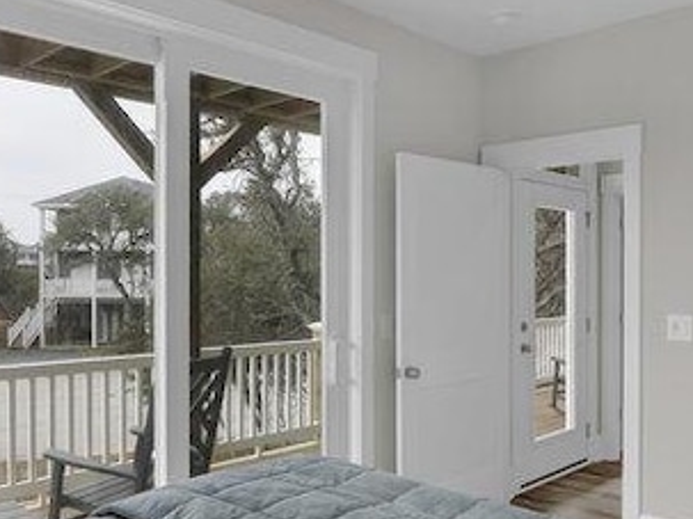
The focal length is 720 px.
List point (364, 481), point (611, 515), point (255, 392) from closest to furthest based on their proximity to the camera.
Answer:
point (364, 481) → point (255, 392) → point (611, 515)

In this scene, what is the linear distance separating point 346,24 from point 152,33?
959mm

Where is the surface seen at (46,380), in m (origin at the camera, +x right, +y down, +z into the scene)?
(-1.05, 0.44, 2.77)

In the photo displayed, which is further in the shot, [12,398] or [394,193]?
[394,193]

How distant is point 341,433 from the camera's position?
3.46 m

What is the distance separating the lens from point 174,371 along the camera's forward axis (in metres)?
2.88

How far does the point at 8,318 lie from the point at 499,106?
9.07 ft

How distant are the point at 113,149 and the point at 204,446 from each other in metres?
1.21

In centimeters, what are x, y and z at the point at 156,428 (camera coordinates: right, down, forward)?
(-71, 65, 288)

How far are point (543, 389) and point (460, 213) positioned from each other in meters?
1.65

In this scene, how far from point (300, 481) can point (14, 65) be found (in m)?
1.73

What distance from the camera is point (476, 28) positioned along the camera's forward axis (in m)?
3.71

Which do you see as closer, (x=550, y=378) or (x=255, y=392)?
(x=255, y=392)

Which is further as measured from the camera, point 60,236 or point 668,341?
point 668,341

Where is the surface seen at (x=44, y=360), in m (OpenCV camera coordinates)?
(-1.03, 0.35, 2.68)

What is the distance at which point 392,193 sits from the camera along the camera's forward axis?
12.0ft

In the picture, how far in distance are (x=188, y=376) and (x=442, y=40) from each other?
2.24 m

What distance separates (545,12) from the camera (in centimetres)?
344

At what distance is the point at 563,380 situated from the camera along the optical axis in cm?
484

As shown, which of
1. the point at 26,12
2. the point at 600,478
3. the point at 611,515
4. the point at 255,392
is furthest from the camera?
the point at 600,478

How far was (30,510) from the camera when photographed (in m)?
2.80

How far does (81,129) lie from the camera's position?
2790mm

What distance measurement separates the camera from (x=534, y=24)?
3604 mm
